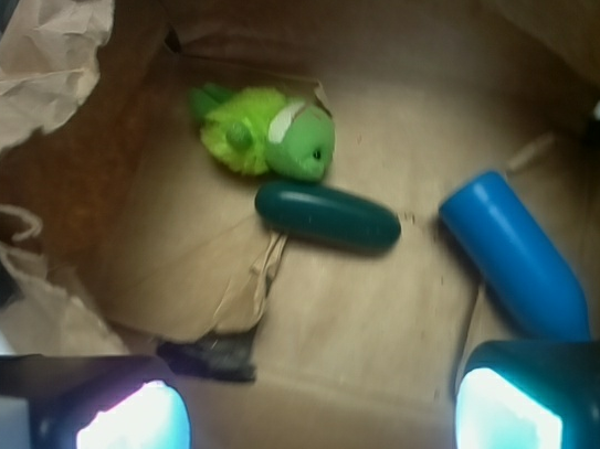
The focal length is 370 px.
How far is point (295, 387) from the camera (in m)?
0.18
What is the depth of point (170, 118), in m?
0.20
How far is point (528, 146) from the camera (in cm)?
19.5
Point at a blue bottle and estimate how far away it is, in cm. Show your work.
Location: (519, 263)
Edge pixels: (492, 288), (552, 243)
Size in the image = √((552 - 492)² + (288 - 243)²) = 75 px
Real size ≈ 3.3 cm
Distance from the camera = focal length · real size / size in the image = 370 · 3.3 / 75 = 16.3 cm
